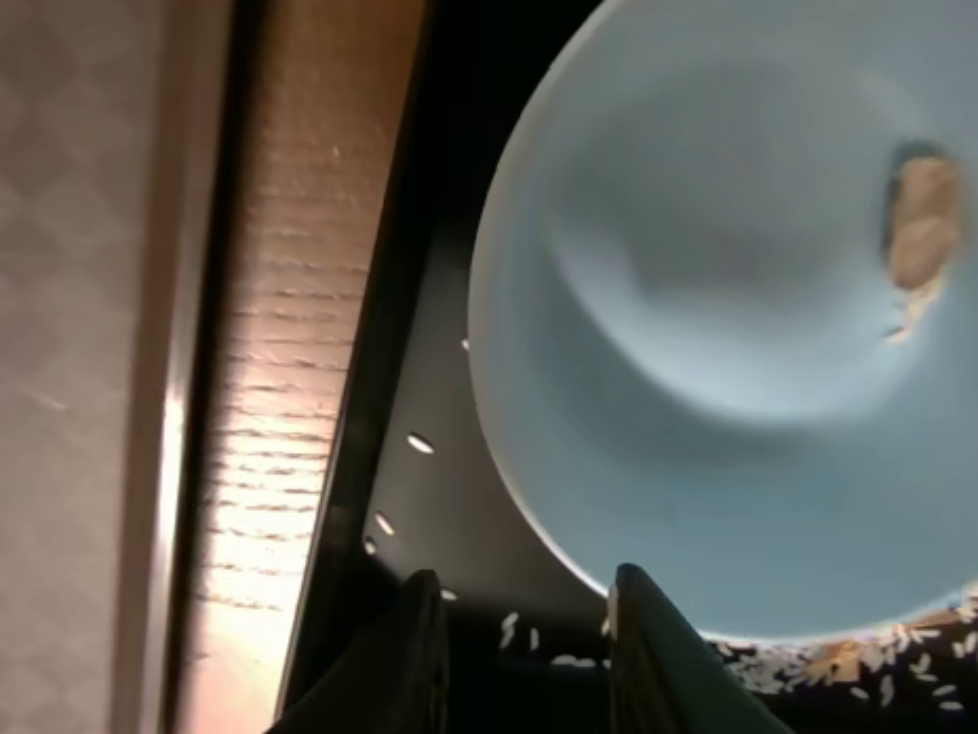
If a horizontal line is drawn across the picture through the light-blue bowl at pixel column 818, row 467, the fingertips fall below it.
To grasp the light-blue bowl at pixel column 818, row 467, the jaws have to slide right.
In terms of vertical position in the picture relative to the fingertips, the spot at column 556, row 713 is further down.
